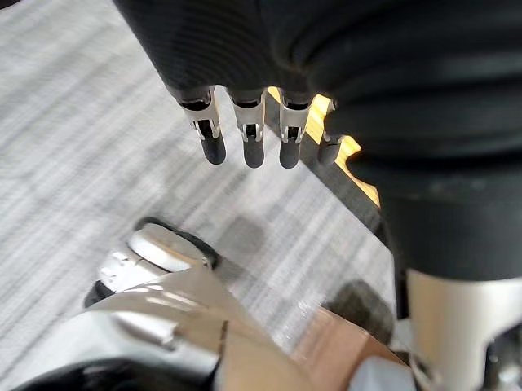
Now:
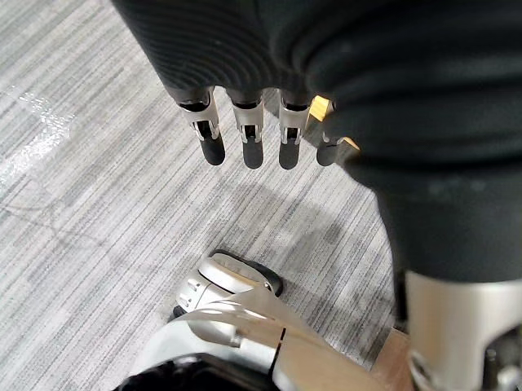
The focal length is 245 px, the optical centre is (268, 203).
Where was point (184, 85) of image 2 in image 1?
on the gripper
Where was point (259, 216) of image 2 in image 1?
[200, 187]
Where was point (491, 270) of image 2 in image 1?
on the gripper
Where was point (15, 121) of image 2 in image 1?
out of view
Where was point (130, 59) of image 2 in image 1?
out of view
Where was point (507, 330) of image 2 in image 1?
on the gripper
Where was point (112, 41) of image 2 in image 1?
out of view
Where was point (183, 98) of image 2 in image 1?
on the gripper
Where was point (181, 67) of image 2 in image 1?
on the gripper
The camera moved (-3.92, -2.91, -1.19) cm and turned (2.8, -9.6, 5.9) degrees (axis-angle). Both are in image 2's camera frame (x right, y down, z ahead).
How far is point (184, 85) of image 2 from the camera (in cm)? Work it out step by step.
In image 1: it moves with the camera, so can't triangulate
Estimated depth ≈ 8.5 cm
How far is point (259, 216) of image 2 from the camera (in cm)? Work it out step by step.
In image 1: (200, 187)
Lens distortion: small
Without the rotation = (200, 187) rotated by (-2.8, 9.6, -5.9) degrees = (242, 204)
Disparity in x = 242 - 259 = -17 px
Pixels from centre = 242 - 268 = -26 px
Depth = (focal length × move right - pixels from centre × move ahead) / disparity = (245 × (-3.92) - (-26) × (-1.19)) / (-17) = (-960.4 - 30.94) / (-17) = -991.34 / (-17) = 58.3 cm
